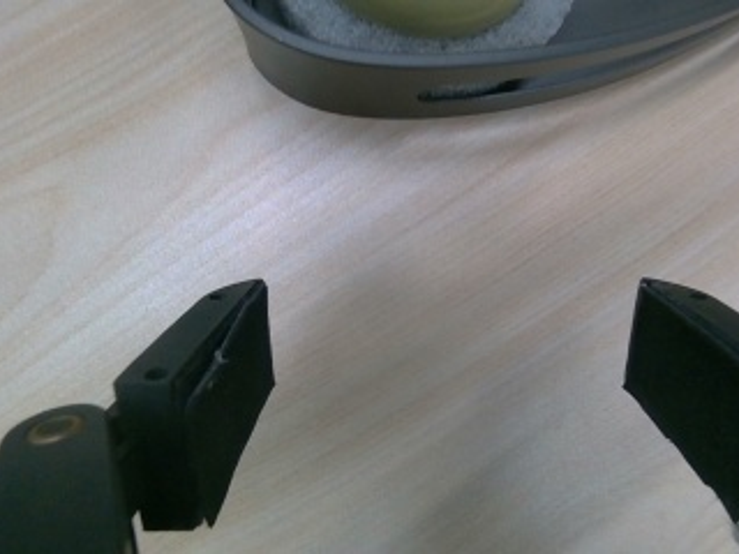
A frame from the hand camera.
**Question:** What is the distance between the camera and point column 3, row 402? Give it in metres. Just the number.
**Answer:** 0.145

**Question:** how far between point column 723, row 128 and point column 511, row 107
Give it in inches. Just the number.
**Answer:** 2.8

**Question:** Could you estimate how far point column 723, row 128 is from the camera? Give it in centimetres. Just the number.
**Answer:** 15.3

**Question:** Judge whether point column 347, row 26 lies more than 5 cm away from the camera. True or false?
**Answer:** true

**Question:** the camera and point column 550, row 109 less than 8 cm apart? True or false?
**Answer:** false

